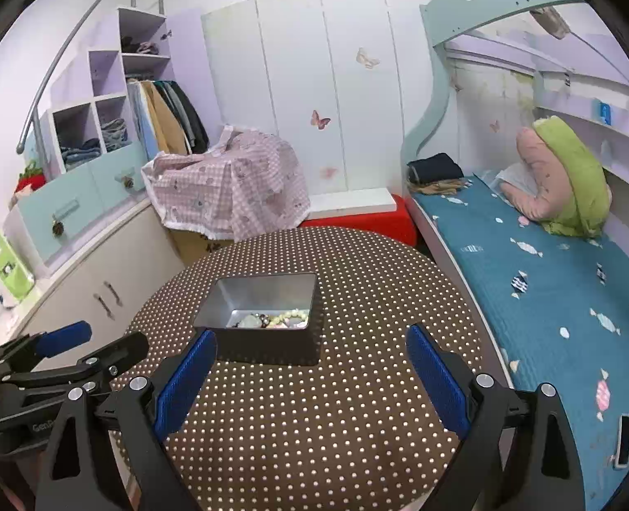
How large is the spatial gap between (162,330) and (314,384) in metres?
0.28

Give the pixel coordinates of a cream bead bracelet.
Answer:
(291,316)

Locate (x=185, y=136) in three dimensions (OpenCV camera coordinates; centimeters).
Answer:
(-73.7, -69.1, 122.1)

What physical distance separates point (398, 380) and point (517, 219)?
4.156ft

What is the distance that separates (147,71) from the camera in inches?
42.31

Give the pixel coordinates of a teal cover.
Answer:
(540, 277)

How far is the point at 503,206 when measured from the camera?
1135mm

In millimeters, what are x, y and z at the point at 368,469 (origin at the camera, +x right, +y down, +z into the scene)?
(51, 194, 167)

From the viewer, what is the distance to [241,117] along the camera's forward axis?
145.0cm

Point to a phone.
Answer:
(624,439)

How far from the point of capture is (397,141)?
148.1cm

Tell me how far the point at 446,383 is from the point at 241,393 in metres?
0.26

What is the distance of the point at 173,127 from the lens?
1.11m

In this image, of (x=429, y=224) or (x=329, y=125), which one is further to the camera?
(x=329, y=125)

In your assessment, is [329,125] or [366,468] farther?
[329,125]

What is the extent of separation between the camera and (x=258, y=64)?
4.085 feet

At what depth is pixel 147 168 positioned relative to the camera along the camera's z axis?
0.93 metres

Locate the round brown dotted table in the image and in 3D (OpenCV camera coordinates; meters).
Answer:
[375,302], at (0.088, 0.066, 0.355)

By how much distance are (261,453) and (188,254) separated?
1.16 metres

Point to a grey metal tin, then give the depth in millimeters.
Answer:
(268, 351), 274 millimeters

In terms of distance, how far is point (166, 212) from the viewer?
100.2 cm

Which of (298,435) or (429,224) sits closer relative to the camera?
(298,435)
